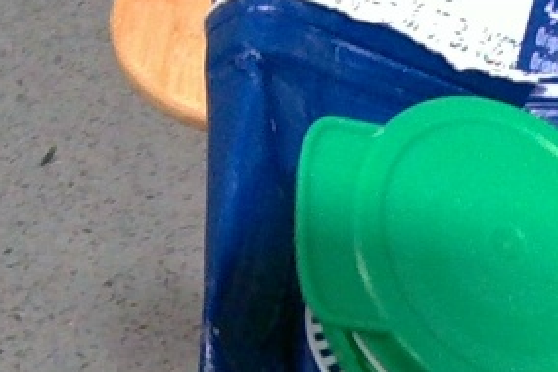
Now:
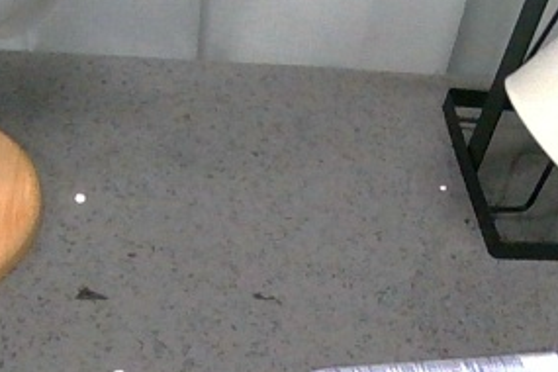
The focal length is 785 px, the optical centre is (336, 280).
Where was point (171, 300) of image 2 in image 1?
hidden
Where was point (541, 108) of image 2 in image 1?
out of view
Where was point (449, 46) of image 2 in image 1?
out of view
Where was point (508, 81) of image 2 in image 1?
out of view
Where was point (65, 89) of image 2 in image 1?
out of view
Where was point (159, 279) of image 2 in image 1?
hidden
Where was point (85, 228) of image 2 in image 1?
hidden
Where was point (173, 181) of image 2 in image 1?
hidden
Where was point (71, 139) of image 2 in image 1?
out of view
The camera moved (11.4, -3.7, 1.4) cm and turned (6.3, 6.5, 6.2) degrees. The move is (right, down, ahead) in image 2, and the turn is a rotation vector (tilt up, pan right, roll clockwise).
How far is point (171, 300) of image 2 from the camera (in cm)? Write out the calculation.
Match in image 1: hidden, so can't triangulate
Depth by eye: about 36.3 cm
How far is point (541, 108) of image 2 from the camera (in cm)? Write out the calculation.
Match in image 1: out of view, so can't triangulate
Depth by eye: about 35.1 cm
